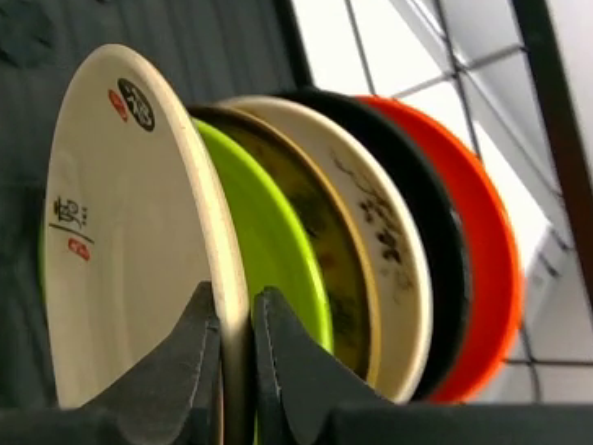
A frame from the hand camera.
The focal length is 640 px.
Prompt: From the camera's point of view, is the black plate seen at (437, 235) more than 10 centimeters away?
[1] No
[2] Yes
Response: [2]

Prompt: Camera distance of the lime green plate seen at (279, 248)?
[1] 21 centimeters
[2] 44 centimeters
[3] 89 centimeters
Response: [1]

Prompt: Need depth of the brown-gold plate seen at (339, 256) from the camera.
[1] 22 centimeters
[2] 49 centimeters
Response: [1]

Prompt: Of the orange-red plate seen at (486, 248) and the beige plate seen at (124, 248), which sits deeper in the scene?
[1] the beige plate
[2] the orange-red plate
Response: [2]

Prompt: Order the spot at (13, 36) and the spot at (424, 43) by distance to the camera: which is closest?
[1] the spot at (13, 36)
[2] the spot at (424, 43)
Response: [1]

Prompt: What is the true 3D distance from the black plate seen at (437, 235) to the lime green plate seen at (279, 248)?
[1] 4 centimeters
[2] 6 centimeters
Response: [2]

